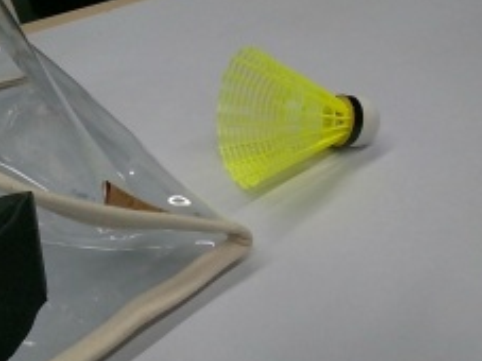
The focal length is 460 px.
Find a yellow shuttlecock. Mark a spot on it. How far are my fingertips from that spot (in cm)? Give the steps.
Where the fingertips would meet: at (277, 232), depth ≈ 11.2 cm
Yellow shuttlecock: at (323, 117), depth ≈ 22.1 cm
Ahead = object depth - fingertip depth = 22.1 - 11.2 = 10.9 cm
Right of the fingertips ≈ 3.3 cm
Down from the fingertips ≈ -4.9 cm
Straight-line distance = sqrt(ahead^2 + right^2 + down^2) = sqrt(10.9^2 + 3.3^2 + (-4.9)^2) = 12.4 cm
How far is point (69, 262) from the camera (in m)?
0.19
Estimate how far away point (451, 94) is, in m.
0.29
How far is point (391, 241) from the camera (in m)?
0.19
